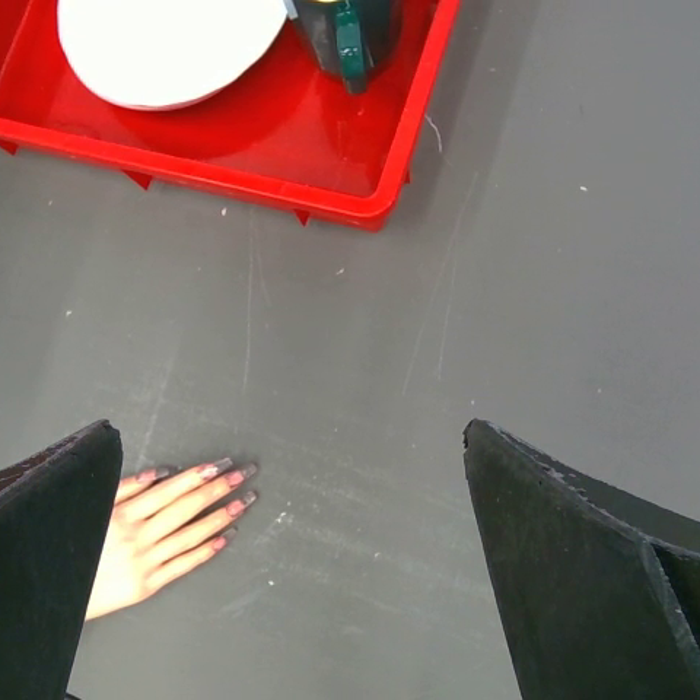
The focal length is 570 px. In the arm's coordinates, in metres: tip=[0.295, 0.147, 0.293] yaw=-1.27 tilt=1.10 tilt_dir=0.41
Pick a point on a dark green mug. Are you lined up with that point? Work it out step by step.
Dark green mug: pixel (352, 35)
Where the gripper would land if lowered straight down: (381, 463)
Gap right in the image ~ -0.002 m
Gap up in the image ~ 0.264 m
Image right, in the arm's axes = (cos(yaw), sin(yaw)) = (cos(-1.27), sin(-1.27)) = (0.296, -0.955)
Image up, in the arm's axes = (-sin(yaw), cos(yaw)) = (0.955, 0.296)
Move = gap right * image right + gap up * image up = -0.002 * (0.296, -0.955) + 0.264 * (0.955, 0.296) = (0.252, 0.080) m
Goal = tip + move = (0.295, 0.147) + (0.252, 0.080) = (0.547, 0.227) m
Length of the move = sqrt(0.252**2 + 0.080**2) = 0.264 m
Lined up (within 0.02 m)? 0.264 >= 0.02, so no
